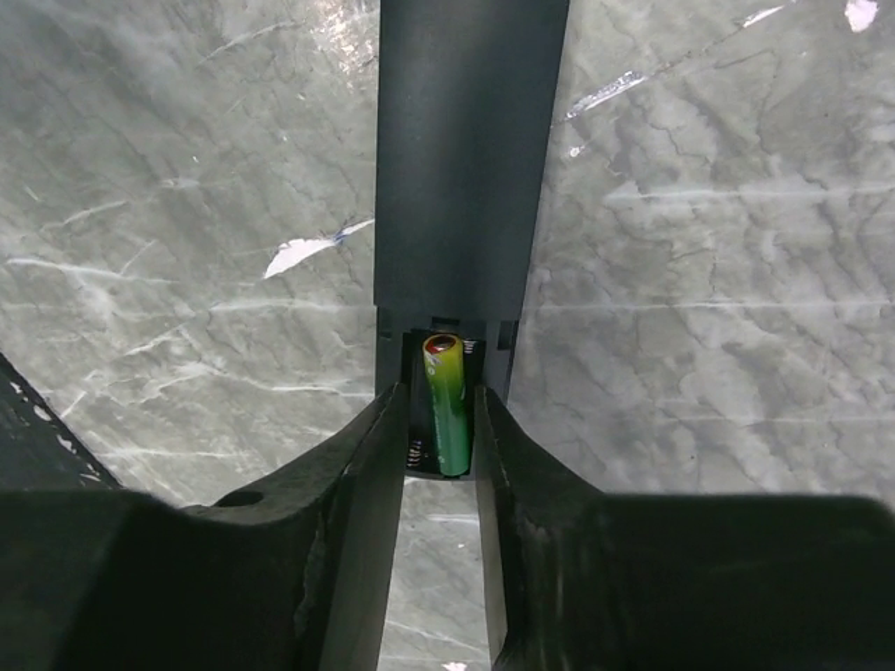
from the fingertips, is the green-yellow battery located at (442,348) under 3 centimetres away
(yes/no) yes
